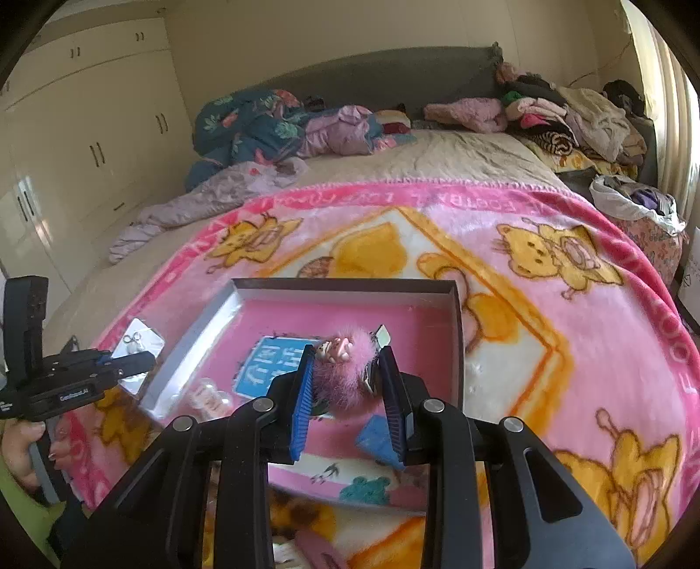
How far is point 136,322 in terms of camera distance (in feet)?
0.63

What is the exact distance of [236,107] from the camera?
110.3 centimetres

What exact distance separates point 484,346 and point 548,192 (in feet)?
1.54

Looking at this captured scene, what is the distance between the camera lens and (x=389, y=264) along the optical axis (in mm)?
379

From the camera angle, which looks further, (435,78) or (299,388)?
(435,78)

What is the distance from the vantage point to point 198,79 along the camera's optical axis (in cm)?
177.5

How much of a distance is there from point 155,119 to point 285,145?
1.93 m

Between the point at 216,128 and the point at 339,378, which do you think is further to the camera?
the point at 216,128

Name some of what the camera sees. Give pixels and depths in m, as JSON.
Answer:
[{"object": "pale hair clip", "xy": [210, 396], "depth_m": 0.216}, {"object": "pink fluffy hair clip", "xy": [346, 368], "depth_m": 0.119}, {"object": "shallow box", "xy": [346, 287], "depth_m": 0.317}, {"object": "packet", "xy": [140, 339], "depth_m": 0.189}]

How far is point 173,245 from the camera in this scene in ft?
2.36

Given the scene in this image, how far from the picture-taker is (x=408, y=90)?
1.42 metres

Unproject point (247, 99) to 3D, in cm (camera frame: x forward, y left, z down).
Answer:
(111.8, 53.9, -101.5)

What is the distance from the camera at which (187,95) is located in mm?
1899

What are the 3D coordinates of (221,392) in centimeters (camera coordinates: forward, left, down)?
(23.6, 12.8, 10.6)

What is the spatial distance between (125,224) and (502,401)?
102.54 inches

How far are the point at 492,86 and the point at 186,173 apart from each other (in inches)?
111.61

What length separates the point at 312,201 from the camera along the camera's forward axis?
0.62 m

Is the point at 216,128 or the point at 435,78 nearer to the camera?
the point at 216,128
